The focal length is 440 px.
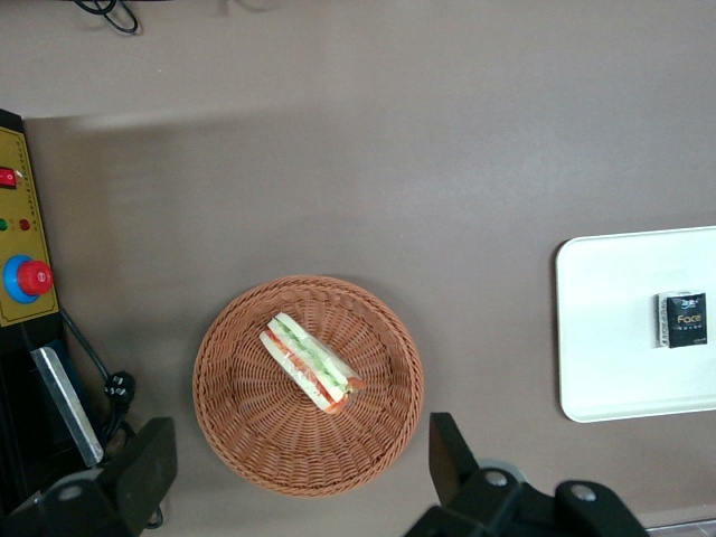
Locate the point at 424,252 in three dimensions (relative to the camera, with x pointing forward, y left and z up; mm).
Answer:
(596, -87, 30)

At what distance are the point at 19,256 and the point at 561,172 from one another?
0.695 metres

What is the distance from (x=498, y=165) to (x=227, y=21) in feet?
1.329

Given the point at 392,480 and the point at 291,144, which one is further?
the point at 392,480

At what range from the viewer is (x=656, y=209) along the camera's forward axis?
60.0 centimetres

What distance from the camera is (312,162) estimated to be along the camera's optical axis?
0.581m

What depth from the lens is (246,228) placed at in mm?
585

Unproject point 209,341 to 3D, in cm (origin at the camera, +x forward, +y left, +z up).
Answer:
(53.7, 18.8, -8.4)

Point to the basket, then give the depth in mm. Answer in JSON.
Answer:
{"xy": [234, 413], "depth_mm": 587}

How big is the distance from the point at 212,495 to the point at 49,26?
0.661 metres

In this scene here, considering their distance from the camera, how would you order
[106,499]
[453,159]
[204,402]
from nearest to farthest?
[106,499], [204,402], [453,159]

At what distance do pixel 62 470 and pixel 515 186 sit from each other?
683 millimetres

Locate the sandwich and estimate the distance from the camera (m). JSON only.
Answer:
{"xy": [311, 364], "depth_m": 0.509}

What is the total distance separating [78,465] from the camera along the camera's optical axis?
53.5 cm

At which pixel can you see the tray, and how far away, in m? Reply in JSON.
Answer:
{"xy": [610, 336], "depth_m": 0.610}

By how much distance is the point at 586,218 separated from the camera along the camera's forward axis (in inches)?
23.56

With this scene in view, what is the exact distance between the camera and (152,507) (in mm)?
126

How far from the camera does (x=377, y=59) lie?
0.574 metres

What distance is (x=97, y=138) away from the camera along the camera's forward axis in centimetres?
56.8
